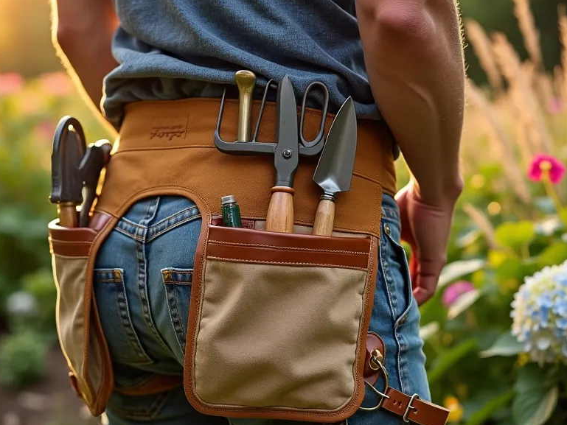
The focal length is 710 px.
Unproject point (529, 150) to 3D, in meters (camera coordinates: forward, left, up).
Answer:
(2.68, -0.91, 0.23)

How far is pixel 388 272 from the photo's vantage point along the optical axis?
41.1 inches

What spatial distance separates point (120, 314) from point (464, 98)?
635mm

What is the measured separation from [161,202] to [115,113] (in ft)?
0.98

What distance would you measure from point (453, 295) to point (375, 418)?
1433 mm

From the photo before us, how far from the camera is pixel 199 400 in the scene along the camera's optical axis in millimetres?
999

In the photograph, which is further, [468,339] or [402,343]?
[468,339]

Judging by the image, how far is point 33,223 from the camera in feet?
15.1

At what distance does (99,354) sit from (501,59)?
215 cm

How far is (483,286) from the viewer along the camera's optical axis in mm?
2295

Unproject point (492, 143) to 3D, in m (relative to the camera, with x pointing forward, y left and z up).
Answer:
(3.33, -0.96, 0.32)

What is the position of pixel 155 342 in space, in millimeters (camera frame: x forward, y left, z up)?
(1102, 202, -204)

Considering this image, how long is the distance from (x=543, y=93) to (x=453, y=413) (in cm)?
191

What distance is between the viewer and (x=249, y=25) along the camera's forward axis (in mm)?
1052

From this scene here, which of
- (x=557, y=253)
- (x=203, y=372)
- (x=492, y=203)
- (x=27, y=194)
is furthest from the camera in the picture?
(x=27, y=194)

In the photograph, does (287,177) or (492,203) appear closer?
(287,177)

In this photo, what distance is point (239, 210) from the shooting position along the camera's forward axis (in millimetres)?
1025

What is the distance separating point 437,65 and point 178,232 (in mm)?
440

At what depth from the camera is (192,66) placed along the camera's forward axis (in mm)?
1055

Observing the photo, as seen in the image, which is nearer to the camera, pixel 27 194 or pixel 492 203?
pixel 492 203

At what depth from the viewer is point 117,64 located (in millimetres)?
1513

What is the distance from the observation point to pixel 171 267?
101cm

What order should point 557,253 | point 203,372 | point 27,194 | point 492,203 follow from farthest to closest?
point 27,194 → point 492,203 → point 557,253 → point 203,372
